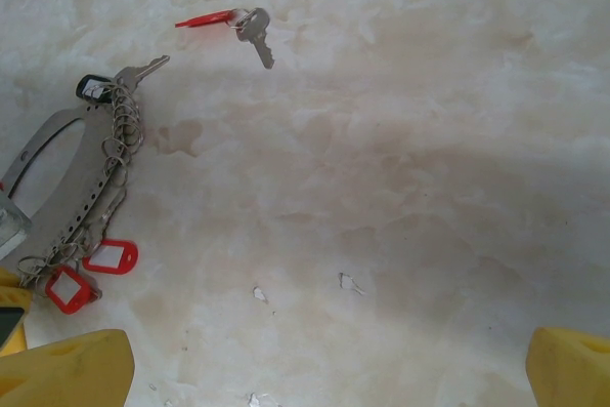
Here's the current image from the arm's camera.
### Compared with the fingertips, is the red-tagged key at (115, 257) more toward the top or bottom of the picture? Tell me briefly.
The red-tagged key at (115, 257) is nearer the top of the picture than the fingertips.

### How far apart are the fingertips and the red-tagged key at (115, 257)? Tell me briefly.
About 23cm straight-line.

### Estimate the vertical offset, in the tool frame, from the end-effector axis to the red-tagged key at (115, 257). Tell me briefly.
The gripper should go 8cm down.

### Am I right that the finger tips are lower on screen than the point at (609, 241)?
Yes.

